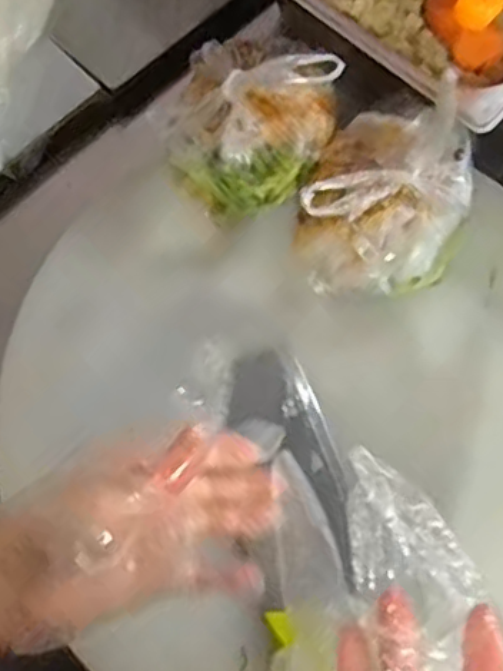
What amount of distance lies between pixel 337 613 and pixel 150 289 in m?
0.33

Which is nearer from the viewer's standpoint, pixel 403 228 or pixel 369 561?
pixel 369 561

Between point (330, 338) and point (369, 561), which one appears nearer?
point (369, 561)

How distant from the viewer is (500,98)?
592mm

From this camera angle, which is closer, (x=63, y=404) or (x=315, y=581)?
(x=315, y=581)

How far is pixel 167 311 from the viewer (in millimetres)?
633

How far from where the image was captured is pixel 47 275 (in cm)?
63.4

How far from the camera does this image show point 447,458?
0.60 metres

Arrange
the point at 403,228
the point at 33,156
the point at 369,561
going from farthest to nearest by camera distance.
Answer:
the point at 33,156 → the point at 403,228 → the point at 369,561

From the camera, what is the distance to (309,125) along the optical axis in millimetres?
608

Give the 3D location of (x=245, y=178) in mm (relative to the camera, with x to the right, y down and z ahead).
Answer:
(-5, -119, 597)

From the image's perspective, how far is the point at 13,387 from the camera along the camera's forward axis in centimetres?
62.0

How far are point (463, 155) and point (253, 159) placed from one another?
0.15 metres

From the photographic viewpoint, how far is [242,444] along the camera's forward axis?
44.8 centimetres

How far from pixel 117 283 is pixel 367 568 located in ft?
1.14

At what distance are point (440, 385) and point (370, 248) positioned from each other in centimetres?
11.6

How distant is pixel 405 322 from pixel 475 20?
22.5 cm

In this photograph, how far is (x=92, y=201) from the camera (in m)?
0.64

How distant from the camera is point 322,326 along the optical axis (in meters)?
0.62

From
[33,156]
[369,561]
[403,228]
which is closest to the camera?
[369,561]

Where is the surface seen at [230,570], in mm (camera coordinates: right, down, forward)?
(-12, 122, 436)

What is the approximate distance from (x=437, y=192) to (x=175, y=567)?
12.65 inches

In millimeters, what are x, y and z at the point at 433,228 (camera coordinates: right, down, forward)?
(131, -78, 579)
